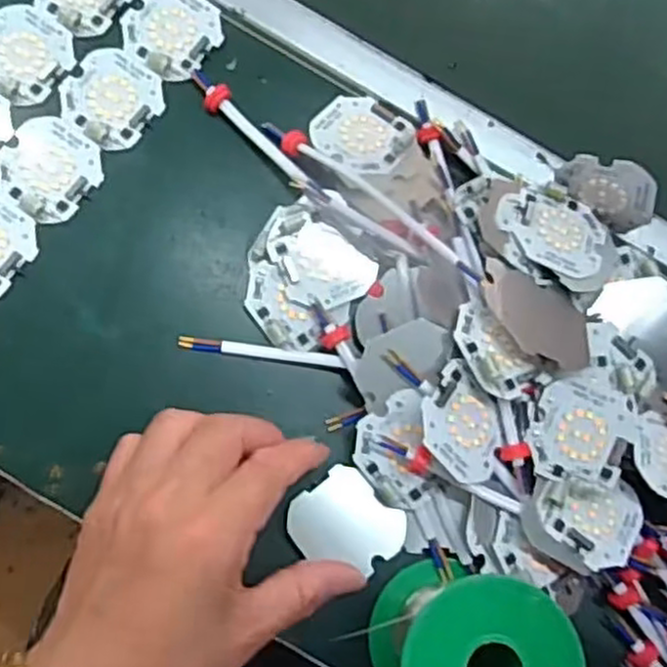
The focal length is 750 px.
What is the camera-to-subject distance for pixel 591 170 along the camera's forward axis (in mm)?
358

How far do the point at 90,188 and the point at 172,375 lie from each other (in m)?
0.100

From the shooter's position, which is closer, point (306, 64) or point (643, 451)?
point (643, 451)

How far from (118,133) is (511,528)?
10.38 inches

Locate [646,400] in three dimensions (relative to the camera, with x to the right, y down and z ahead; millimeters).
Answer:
(149, 32, 359)

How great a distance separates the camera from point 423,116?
1.261 feet

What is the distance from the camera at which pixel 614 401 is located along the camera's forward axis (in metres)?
0.343

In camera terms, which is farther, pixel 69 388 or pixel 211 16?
pixel 211 16

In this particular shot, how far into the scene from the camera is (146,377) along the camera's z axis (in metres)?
0.348

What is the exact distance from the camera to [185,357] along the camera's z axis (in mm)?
351

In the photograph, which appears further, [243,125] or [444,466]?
[243,125]

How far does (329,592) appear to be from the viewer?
315 mm

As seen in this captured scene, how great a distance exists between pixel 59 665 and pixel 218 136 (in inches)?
9.62

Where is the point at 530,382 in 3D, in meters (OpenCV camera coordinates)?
(0.087, 0.022, 0.332)

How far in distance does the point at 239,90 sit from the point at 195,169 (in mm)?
52

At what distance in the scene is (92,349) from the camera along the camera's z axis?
0.348 metres

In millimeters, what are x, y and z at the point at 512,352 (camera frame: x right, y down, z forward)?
(80, 8, 336)

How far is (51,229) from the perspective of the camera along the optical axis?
1.161ft

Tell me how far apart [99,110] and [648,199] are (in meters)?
0.270

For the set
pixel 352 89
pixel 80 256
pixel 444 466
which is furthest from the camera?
pixel 352 89

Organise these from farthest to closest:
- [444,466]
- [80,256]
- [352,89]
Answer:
[352,89], [80,256], [444,466]

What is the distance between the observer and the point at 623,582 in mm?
343

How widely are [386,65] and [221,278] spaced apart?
0.145m
